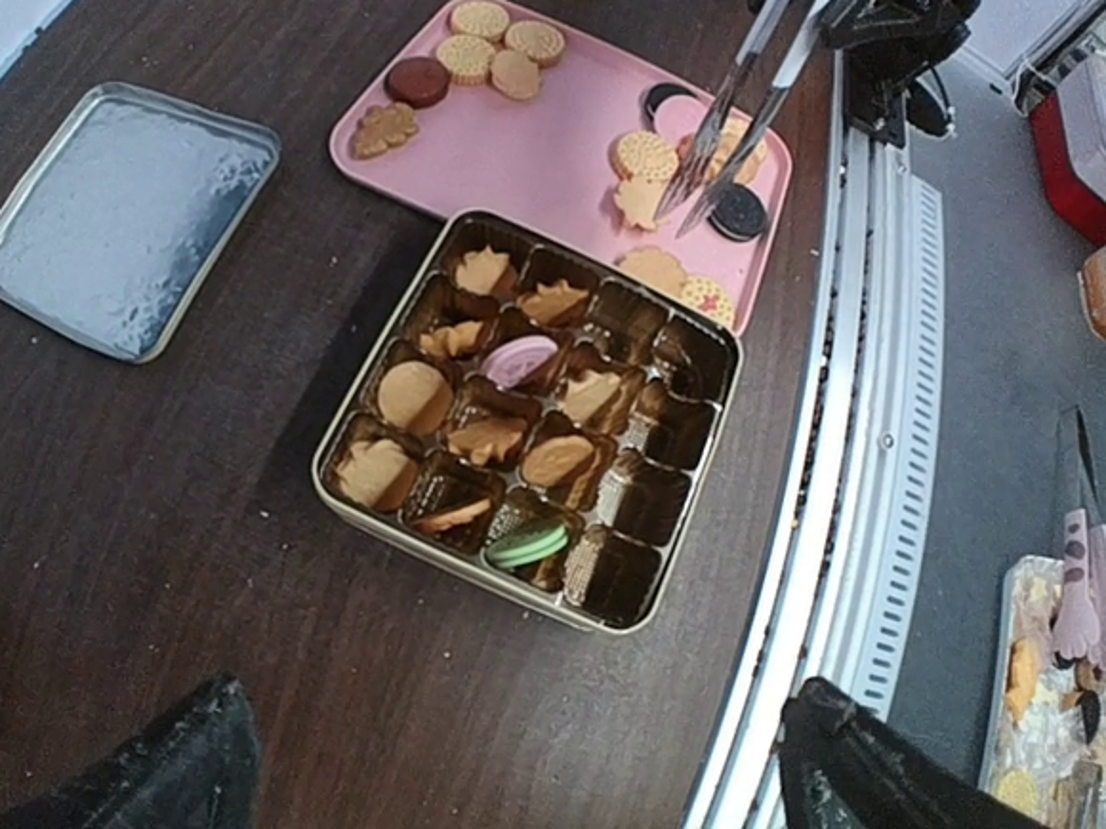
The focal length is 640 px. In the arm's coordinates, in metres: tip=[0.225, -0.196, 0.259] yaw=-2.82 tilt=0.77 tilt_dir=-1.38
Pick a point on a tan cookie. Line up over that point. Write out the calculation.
Tan cookie: pixel (388, 124)
Going straight down, the gripper lands at: (459, 640)
Error right in the image ~ -0.062 m
Error up in the image ~ 0.324 m
Image right, in the arm's axes = (cos(yaw), sin(yaw)) = (cos(-2.82), sin(-2.82)) = (-0.949, -0.316)
Image up, in the arm's axes = (-sin(yaw), cos(yaw)) = (0.316, -0.949)
Move = error right * image right + error up * image up = -0.062 * (-0.949, -0.316) + 0.324 * (0.316, -0.949) = (0.161, -0.288) m
Goal = tip + move = (0.225, -0.196) + (0.161, -0.288) = (0.386, -0.484) m
Distance to move = sqrt(0.161**2 + (-0.288)**2) = 0.330 m
Lined up before the move (within 0.02 m)? 0.330 >= 0.02, so no
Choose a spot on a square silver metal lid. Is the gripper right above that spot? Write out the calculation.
Square silver metal lid: pixel (103, 242)
Going straight down, the gripper lands at: (459, 640)
Error right in the image ~ -0.250 m
Error up in the image ~ 0.231 m
Image right, in the arm's axes = (cos(yaw), sin(yaw)) = (cos(-2.82), sin(-2.82)) = (-0.949, -0.316)
Image up, in the arm's axes = (-sin(yaw), cos(yaw)) = (0.316, -0.949)
Move = error right * image right + error up * image up = -0.250 * (-0.949, -0.316) + 0.231 * (0.316, -0.949) = (0.310, -0.140) m
Goal = tip + move = (0.225, -0.196) + (0.310, -0.140) = (0.535, -0.336) m
Distance to move = sqrt(0.310**2 + (-0.140)**2) = 0.340 m
Lined up (within 0.02 m)? 0.340 >= 0.02, so no
